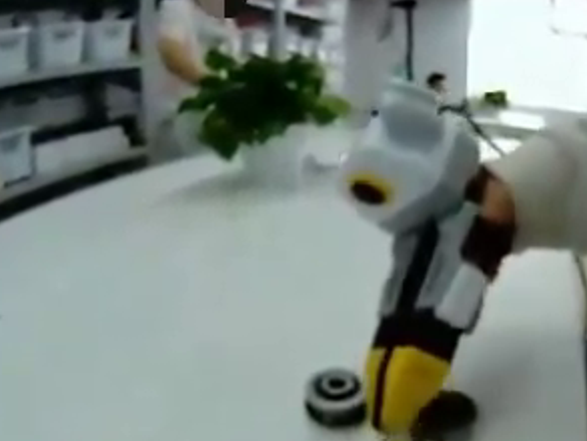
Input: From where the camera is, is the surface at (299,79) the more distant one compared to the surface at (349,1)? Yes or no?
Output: no
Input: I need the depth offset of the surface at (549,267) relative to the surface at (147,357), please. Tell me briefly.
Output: 11.3 cm, approximately.
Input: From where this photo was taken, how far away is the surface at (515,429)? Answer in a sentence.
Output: It's about 21.8 cm away.
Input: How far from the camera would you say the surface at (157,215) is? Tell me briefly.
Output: About 76.4 cm from the camera.
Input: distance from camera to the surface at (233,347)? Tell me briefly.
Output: Roughly 34.0 cm from the viewpoint.
